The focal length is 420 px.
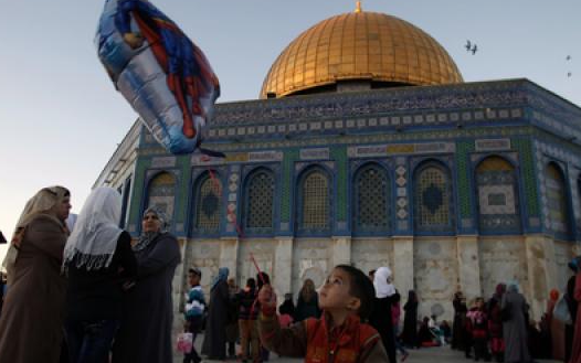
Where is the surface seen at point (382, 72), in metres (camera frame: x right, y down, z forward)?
(4.32, -5.07, 19.76)

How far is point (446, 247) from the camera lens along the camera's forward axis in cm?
1453

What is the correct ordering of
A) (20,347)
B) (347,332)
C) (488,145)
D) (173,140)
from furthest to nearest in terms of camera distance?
(488,145)
(173,140)
(20,347)
(347,332)

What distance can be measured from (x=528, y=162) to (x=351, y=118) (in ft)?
22.1

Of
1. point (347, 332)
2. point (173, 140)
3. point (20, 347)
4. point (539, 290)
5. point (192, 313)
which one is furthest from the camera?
point (539, 290)

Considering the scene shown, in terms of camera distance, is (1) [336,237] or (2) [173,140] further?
(1) [336,237]

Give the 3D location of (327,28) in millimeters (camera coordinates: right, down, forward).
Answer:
(1959, -7958, 22357)

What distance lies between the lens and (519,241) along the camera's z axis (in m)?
14.1

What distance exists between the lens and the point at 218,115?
18.1 metres

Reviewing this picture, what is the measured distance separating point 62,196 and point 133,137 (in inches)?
731

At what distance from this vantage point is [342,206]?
623 inches

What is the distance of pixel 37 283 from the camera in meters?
2.48

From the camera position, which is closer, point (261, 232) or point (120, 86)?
point (120, 86)

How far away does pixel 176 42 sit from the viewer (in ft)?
14.5

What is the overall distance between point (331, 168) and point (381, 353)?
15099 millimetres

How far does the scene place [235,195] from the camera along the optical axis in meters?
16.9

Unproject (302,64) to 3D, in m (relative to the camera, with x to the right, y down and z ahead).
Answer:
(0.60, -5.76, 21.19)

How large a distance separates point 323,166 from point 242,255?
4.68 metres

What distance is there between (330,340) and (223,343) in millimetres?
5619

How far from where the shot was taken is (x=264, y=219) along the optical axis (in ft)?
54.5

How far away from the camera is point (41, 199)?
2.68 m

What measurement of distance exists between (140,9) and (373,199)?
1278 cm

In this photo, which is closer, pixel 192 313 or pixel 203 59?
pixel 203 59
